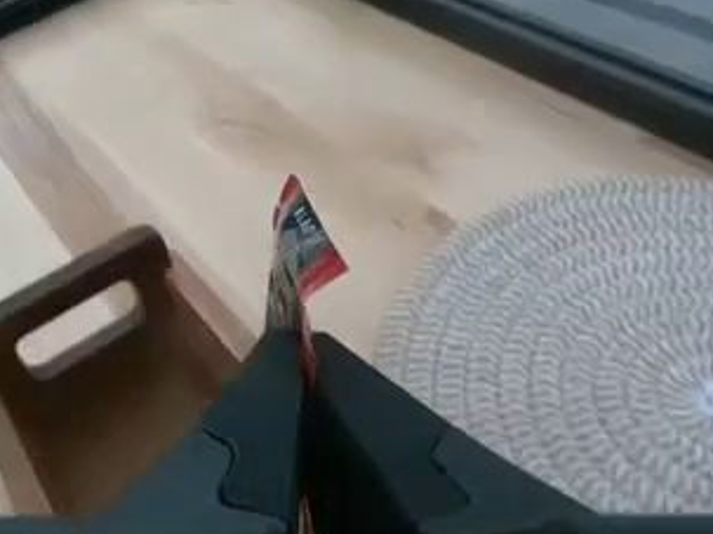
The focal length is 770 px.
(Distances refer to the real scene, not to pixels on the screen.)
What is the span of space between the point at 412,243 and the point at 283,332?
0.208 m

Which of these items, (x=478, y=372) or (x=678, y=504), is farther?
(x=478, y=372)

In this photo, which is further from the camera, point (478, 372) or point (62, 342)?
point (62, 342)

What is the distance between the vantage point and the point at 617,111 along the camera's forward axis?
0.351 m

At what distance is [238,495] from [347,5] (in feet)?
1.391

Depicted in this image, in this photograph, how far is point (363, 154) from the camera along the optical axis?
13.81 inches

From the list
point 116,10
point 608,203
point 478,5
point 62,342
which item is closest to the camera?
point 62,342

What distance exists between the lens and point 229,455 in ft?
0.227

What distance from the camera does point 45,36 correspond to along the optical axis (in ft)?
1.533

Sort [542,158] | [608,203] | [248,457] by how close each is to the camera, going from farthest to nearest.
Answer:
[542,158] → [608,203] → [248,457]

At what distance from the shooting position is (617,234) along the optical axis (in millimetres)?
294

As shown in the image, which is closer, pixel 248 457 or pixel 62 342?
pixel 248 457

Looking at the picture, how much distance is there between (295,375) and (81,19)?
460 millimetres

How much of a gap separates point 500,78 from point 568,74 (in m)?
0.033

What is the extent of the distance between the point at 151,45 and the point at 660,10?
1968 mm

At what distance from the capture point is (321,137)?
362 mm

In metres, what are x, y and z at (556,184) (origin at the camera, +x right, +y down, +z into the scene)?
(0.079, -0.034, 0.326)

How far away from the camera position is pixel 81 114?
398 millimetres

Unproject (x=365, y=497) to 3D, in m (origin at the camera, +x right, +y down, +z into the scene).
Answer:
(0.001, 0.021, 0.073)

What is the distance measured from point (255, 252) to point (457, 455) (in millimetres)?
247

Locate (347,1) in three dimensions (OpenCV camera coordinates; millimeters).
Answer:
(-6, -159, 454)

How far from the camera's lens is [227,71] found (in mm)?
413

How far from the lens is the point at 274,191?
339 millimetres
